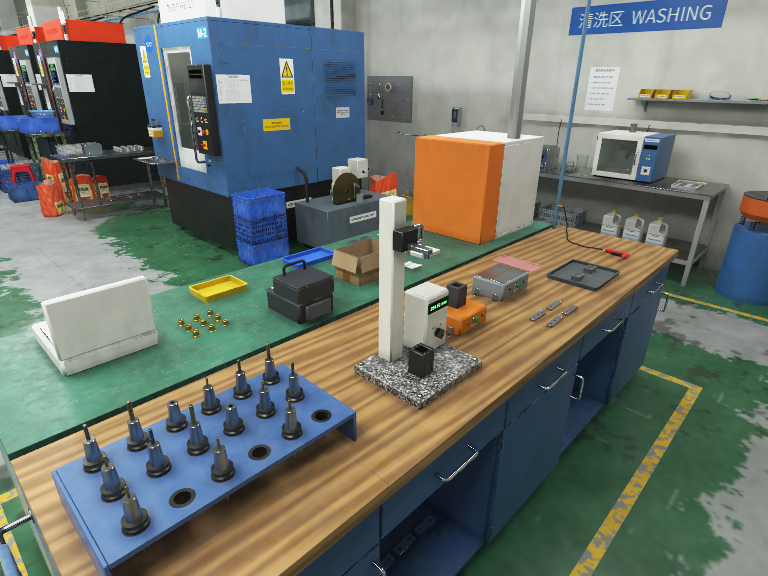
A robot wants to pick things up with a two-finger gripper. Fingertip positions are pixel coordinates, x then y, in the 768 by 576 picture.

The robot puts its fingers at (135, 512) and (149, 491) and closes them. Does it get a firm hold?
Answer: No

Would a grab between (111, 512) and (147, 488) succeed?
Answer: Yes

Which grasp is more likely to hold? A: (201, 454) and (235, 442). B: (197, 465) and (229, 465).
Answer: A

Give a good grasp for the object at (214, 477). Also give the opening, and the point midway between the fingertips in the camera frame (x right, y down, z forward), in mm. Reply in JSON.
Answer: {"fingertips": [[204, 458], [234, 442]], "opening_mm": 67, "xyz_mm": [-341, 338, 997]}

